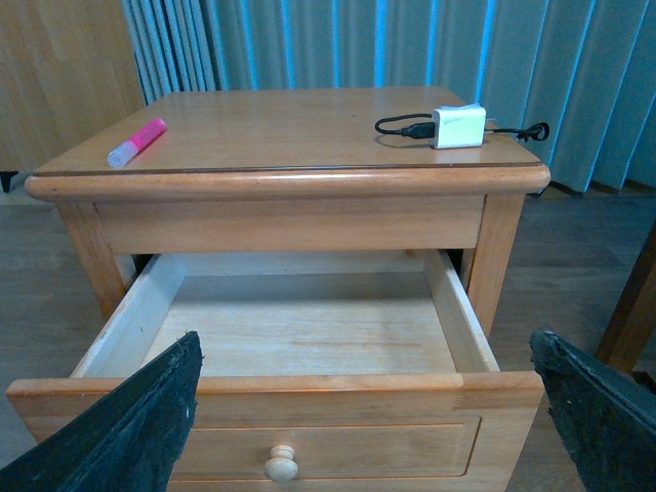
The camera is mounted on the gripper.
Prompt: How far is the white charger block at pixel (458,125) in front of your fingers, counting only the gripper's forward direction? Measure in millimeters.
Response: 337

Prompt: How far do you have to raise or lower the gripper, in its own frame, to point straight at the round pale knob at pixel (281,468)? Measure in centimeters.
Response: 21.3 down

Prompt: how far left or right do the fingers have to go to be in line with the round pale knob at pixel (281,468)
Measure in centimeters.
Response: 4.2 to the left

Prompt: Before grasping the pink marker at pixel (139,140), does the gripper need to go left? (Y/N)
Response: Y

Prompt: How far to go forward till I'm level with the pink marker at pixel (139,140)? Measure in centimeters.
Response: 35.1

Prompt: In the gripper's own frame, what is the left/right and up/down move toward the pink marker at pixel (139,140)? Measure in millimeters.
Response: 208 to the left; 44 down

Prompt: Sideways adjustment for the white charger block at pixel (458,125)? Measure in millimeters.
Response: 120 to the right

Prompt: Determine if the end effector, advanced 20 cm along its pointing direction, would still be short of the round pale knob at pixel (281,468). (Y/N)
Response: N

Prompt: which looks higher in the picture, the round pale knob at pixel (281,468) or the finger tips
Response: the finger tips

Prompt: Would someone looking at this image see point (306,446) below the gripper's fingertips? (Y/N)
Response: Y

